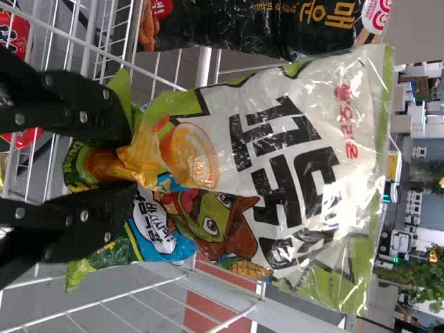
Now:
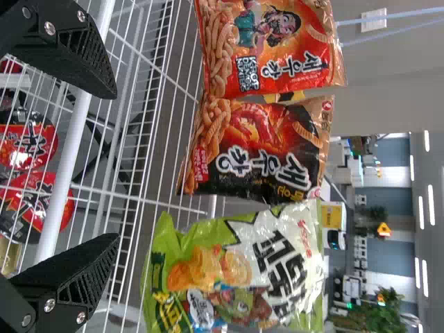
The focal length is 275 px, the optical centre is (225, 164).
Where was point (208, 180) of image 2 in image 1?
[172, 11]
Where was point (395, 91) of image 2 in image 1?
out of view
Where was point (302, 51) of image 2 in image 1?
out of view
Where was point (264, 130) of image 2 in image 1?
out of view
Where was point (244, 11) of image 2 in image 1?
out of view
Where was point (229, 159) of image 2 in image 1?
out of view
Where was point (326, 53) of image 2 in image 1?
out of view
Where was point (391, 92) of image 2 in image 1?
out of view
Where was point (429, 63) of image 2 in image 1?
out of view
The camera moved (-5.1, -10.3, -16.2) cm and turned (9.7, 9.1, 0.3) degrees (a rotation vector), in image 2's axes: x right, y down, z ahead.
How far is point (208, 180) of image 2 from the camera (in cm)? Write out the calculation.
Match in image 1: (172, 11)
Lens distortion: small
Corrected for the turn = (172, 11) rotated by (-9.7, -9.1, -0.3) degrees = (130, 63)
Parallax in y = 63 − 180 = -117 px
Pixels from centre = 63 − 164 = -101 px
Depth = (focal length × move down − pixels from centre × move ahead) ÷ parallax = (275 × (-10.3) − (-101) × (-16.2)) ÷ (-117) = (-2832.5 − 1636.2) ÷ (-117) = -4468.7 ÷ (-117) = 38.2 cm
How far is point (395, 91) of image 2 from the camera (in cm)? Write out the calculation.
Match in image 1: out of view, so can't triangulate
Depth ≈ 146.5 cm
